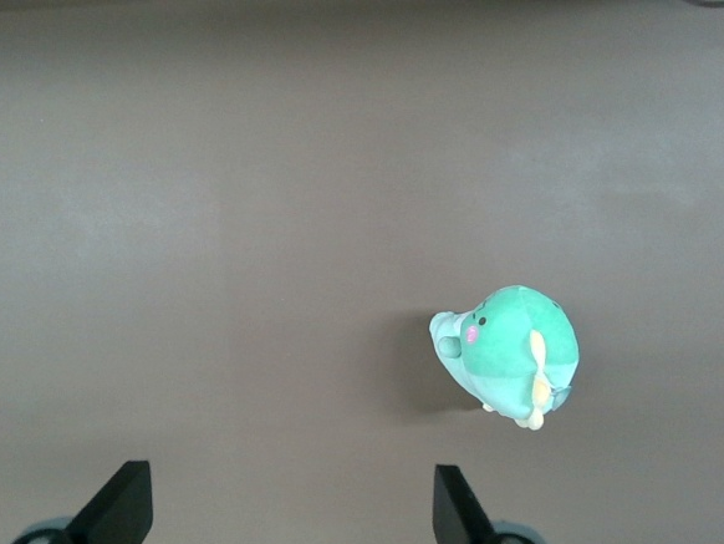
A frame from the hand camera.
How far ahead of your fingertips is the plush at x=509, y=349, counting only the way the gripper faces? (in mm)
261 mm.
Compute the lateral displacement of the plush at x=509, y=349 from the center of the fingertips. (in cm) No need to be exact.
17 cm right.
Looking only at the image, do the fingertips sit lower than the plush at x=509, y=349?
Yes.
